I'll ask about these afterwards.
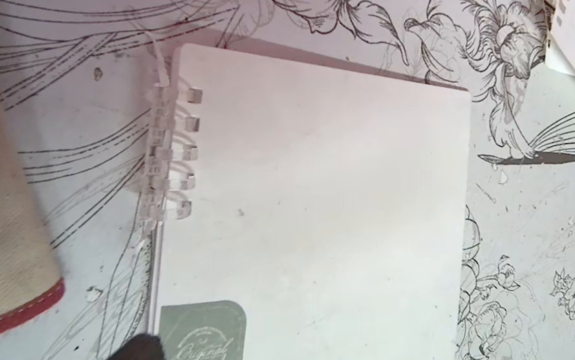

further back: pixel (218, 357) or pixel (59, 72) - Pixel (218, 357).
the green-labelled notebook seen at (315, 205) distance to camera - 19.4 cm.
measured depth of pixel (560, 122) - 24.5 cm.
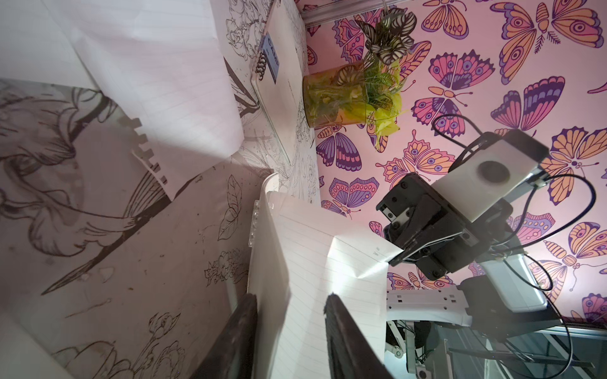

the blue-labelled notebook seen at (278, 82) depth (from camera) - 37.9 cm.
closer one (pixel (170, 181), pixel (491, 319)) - Pixel (170, 181).
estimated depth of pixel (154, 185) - 13.9 cm.
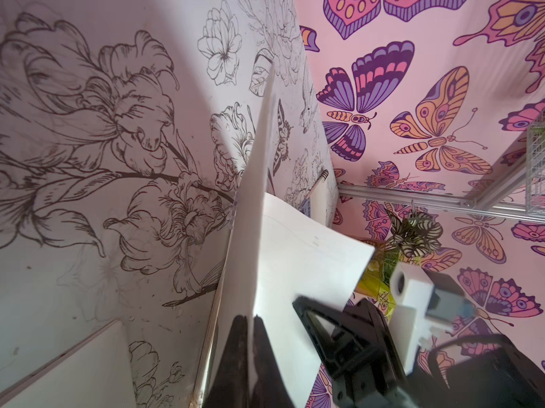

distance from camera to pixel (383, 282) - 64.9 cm.
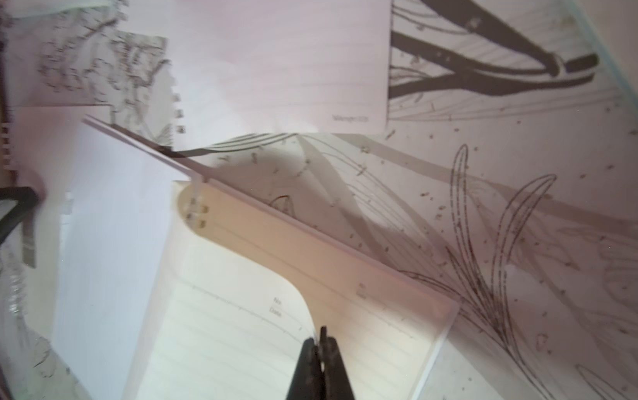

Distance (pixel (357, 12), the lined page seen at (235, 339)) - 16.5 cm.
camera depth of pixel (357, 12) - 12.4 cm.
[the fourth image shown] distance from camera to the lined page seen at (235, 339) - 13.9 cm.
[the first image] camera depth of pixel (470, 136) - 22.1 cm.
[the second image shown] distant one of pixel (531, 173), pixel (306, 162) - Pixel (306, 162).
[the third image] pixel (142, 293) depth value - 15.3 cm.
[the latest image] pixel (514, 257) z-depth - 10.2 cm.
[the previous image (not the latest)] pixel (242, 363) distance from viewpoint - 6.7 cm.
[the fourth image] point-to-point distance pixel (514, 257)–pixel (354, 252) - 6.5 cm.
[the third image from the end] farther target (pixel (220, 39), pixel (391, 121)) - Pixel (391, 121).
